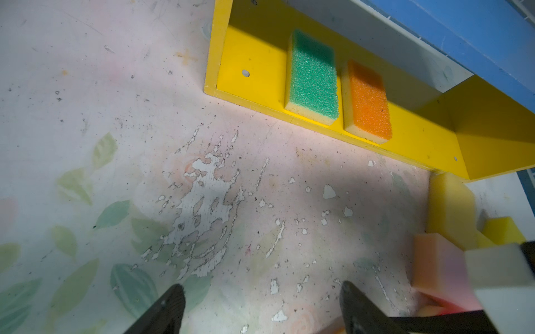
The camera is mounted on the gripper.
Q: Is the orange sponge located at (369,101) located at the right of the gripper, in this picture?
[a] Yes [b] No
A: a
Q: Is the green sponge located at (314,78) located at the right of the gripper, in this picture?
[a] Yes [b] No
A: a
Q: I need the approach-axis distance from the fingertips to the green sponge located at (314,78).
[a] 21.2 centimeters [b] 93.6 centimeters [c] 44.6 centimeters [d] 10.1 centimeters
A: a
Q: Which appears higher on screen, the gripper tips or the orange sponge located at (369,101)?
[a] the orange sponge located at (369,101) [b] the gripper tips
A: a
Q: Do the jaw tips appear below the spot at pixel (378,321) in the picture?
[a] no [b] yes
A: a
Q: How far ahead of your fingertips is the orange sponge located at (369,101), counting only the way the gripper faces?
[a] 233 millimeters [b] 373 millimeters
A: a
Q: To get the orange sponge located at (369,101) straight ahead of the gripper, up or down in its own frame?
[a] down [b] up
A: b
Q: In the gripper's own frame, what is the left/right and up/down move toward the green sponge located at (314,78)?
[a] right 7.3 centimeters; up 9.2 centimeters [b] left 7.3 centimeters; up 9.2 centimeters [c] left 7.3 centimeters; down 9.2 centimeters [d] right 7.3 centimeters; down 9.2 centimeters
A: a
